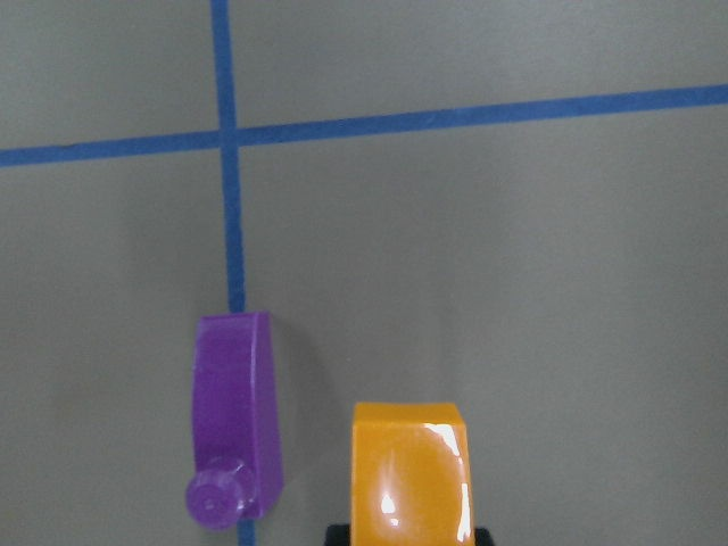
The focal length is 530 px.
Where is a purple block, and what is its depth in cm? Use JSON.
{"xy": [236, 484], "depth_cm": 22.7}
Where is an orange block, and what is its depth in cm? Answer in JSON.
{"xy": [411, 461], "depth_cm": 14.2}
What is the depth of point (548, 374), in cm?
26.5
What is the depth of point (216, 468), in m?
0.23
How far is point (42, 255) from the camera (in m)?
0.30
